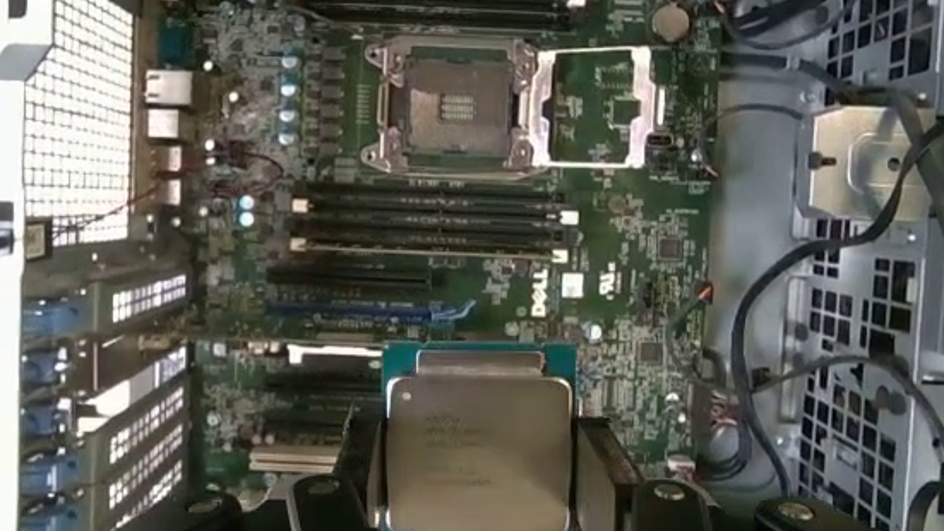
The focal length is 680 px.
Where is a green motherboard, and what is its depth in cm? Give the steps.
Pixel: (456, 153)
Edge pixels: (191, 213), (708, 213)
Span in the image = 708 - 191 = 517 px
Real span ≈ 28.8 cm
Distance = focal length * real span / span in the image = 680 * 28.8 / 517 = 37.9 cm
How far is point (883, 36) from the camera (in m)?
0.332
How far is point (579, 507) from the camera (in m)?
0.153
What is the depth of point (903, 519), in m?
0.302
